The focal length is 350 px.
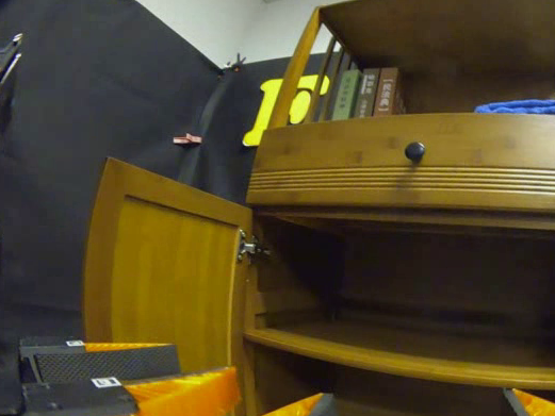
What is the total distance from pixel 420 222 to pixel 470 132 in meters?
0.15

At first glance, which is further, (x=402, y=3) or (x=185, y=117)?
(x=185, y=117)

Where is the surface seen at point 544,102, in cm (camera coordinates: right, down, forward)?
(37.9, -20.2, 37.8)

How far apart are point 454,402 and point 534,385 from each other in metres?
0.43

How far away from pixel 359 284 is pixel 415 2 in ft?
2.44

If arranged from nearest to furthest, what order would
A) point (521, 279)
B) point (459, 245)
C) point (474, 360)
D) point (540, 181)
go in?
1. point (540, 181)
2. point (474, 360)
3. point (521, 279)
4. point (459, 245)

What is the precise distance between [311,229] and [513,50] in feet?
2.25

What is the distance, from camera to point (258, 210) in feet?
1.72

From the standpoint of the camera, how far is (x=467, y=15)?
0.56m

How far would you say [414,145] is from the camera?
382 millimetres

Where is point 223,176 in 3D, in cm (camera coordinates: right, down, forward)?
(-18.3, -11.7, 111.2)

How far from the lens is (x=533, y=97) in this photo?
65.1cm

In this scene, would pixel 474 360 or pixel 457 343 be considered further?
pixel 457 343

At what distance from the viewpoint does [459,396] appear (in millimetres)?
589

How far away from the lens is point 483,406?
0.55 meters

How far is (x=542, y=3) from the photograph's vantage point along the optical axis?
0.43 m

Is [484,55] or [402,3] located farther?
[484,55]

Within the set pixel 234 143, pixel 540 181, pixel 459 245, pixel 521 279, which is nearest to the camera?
pixel 540 181

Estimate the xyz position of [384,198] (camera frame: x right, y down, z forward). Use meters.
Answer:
(0.129, -0.014, 0.401)

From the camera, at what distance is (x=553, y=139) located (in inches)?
11.72

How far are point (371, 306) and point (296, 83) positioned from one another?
1.850 feet

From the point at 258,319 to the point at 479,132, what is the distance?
45.6cm

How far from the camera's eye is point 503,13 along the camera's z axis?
0.51 m
